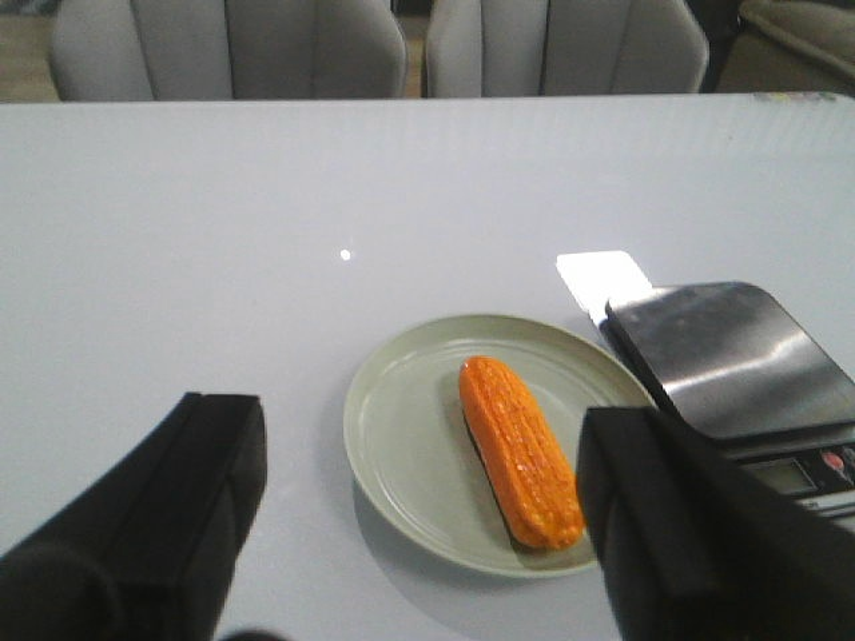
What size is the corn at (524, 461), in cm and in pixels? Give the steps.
Physical span ≈ 12.6 cm
Edges: (484, 357), (559, 550)
Span in pixels = √((559 - 484)² + (550 - 357)²) = 207 px
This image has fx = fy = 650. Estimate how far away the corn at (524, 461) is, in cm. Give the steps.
Distance from the camera = focal length · physical span / span in pixels = 650 · 12.6 / 207 = 39.6 cm
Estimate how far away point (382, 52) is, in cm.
97.4
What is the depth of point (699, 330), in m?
0.463
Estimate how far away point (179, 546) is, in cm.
7.6
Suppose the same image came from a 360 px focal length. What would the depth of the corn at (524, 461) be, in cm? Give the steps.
Distance from the camera = focal length · physical span / span in pixels = 360 · 12.6 / 207 = 21.9 cm
